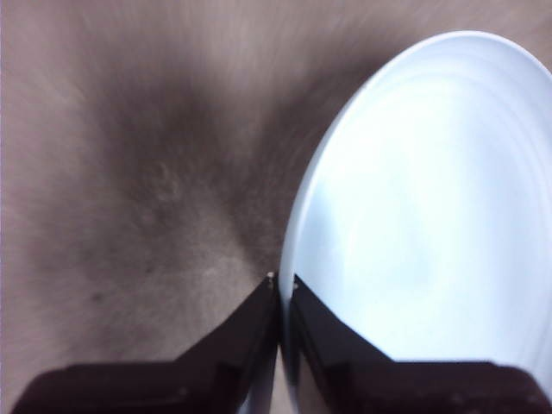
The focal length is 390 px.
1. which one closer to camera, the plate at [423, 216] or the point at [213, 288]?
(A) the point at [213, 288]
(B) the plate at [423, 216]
B
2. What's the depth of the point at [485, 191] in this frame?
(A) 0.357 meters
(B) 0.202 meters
B
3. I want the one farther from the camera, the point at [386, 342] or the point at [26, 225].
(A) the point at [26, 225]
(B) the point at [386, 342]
A
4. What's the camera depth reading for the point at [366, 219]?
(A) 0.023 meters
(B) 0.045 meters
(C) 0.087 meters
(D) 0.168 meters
D
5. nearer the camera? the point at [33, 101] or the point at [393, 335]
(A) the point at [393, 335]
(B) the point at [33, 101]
A
